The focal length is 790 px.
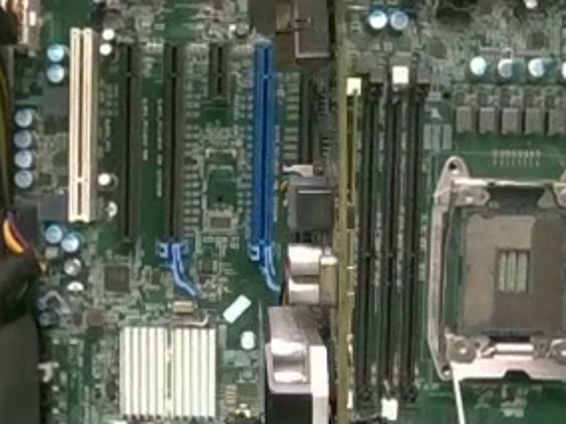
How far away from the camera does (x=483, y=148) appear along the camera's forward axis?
361mm

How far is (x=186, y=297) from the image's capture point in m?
0.362

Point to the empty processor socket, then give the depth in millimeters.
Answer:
[511,273], 364 millimeters

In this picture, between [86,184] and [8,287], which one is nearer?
[8,287]

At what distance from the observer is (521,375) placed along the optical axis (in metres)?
0.358

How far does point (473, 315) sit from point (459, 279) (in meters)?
0.018

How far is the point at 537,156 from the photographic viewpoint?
362 mm

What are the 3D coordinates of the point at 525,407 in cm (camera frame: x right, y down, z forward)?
(11.2, 9.1, 36.8)

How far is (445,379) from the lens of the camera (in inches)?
14.40

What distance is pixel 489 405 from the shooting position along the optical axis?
368 millimetres

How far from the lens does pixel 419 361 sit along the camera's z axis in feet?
1.199

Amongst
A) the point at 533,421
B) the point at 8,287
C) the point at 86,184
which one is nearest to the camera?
the point at 8,287

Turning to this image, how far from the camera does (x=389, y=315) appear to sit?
36.3cm

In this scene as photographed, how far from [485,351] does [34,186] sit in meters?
0.220

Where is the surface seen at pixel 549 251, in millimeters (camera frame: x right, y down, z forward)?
(122, 18, 363)

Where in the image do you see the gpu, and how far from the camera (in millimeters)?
[297,419], 138 millimeters

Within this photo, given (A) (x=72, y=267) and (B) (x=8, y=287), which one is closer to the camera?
(B) (x=8, y=287)

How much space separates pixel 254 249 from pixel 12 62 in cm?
13.9

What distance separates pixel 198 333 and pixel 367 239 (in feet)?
0.291
